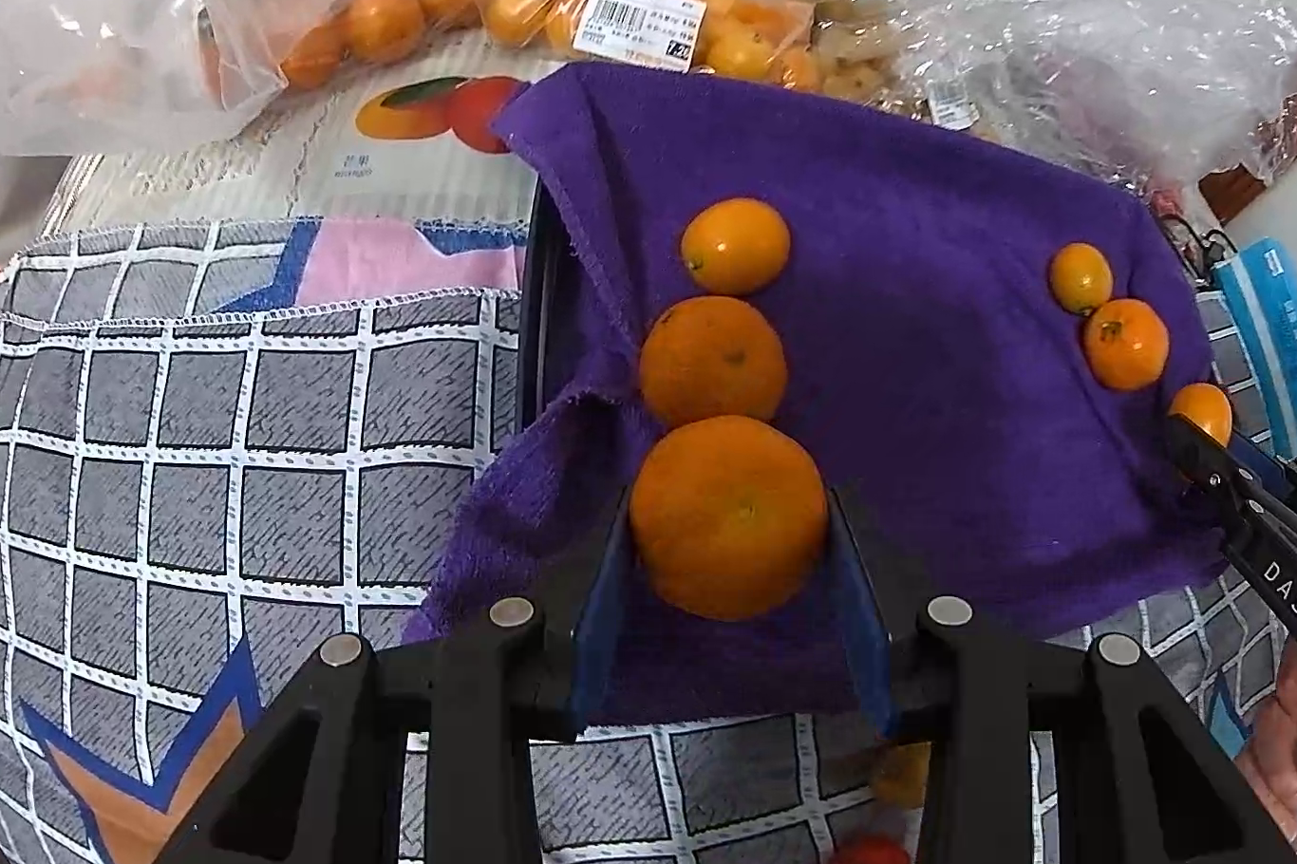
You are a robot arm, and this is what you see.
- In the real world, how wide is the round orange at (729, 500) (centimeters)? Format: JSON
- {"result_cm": 3.8}
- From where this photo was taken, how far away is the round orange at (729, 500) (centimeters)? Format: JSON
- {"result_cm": 10.3}
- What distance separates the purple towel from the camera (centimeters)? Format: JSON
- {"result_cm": 20.6}
